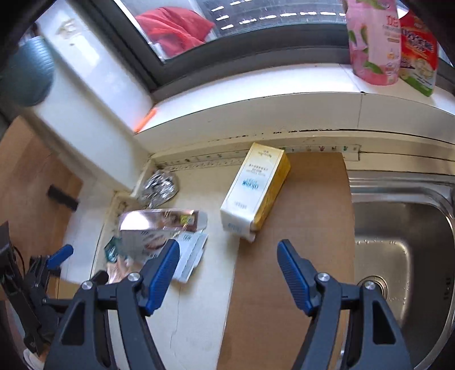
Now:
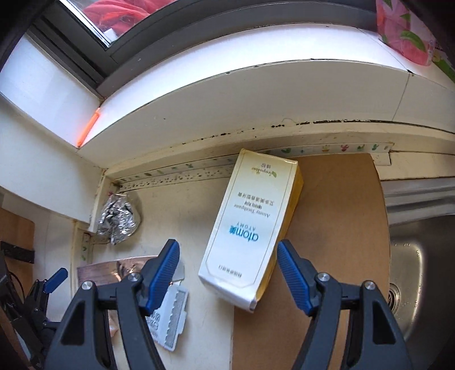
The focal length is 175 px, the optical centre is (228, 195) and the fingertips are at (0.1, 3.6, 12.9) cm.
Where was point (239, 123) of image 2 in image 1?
[253, 130]
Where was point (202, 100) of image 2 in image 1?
[232, 114]
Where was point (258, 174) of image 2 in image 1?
[261, 155]
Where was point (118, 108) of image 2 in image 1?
[170, 111]
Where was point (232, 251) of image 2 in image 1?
[243, 194]
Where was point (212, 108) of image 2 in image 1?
[238, 119]
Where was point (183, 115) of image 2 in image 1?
[220, 121]
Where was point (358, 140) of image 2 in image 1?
[331, 142]
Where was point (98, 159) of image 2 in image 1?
[148, 145]
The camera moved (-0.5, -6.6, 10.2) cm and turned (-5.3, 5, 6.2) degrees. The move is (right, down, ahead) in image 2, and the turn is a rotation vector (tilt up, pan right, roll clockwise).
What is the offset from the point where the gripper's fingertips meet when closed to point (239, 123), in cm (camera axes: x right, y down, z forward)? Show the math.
In image 1: (253, 130)
Lens distortion: too large to triangulate
Depth ≈ 16.8 cm
Right of the camera ≈ 1.1 cm
Down from the camera ≈ -7.3 cm
Offset = (right, down, depth) − fingertips = (1.1, -7.3, 16.8) − (0.1, 3.6, 12.9) = (1.0, -10.9, 3.9) cm
If I closed now, would that point be between the fingertips? no
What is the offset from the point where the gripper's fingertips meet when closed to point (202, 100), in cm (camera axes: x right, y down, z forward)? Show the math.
In image 1: (232, 114)
Lens distortion: too large to triangulate
Depth ≈ 14.2 cm
Right of the camera ≈ -2.3 cm
Down from the camera ≈ -8.6 cm
Offset = (right, down, depth) − fingertips = (-2.3, -8.6, 14.2) − (0.1, 3.6, 12.9) = (-2.4, -12.2, 1.3) cm
If I closed now, would that point be between the fingertips? no
